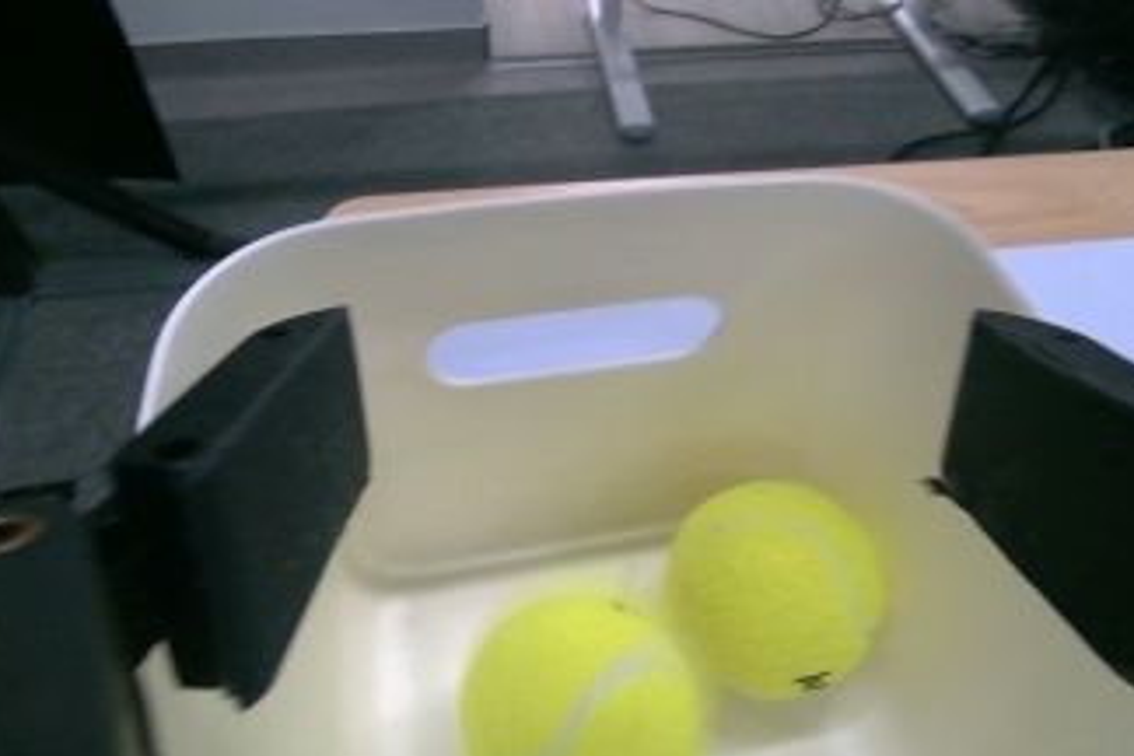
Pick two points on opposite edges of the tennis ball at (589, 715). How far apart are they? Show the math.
Physical span: about 6.2 cm
Endpoints: (463, 715), (701, 715)
Span in the image = 701 - 463 = 238 px
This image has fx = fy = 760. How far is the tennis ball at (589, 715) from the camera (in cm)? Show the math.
Distance from the camera = focal length * physical span / span in the image = 760 * 6.2 / 238 = 19.8 cm
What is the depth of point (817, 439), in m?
0.240
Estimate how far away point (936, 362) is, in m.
0.193
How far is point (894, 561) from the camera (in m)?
0.229
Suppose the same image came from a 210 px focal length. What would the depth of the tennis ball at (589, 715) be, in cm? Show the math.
Distance from the camera = focal length * physical span / span in the image = 210 * 6.2 / 238 = 5.5 cm
